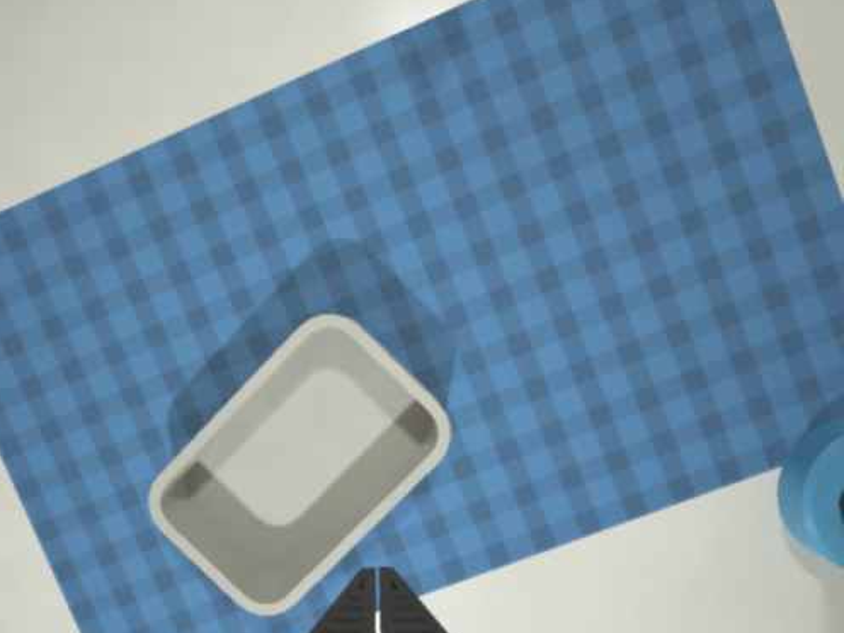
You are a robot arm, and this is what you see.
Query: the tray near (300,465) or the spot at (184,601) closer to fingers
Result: The tray near (300,465)
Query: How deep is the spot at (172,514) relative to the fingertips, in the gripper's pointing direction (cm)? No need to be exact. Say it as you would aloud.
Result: Twelve centimetres
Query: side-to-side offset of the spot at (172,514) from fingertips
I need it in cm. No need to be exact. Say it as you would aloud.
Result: Left twelve centimetres
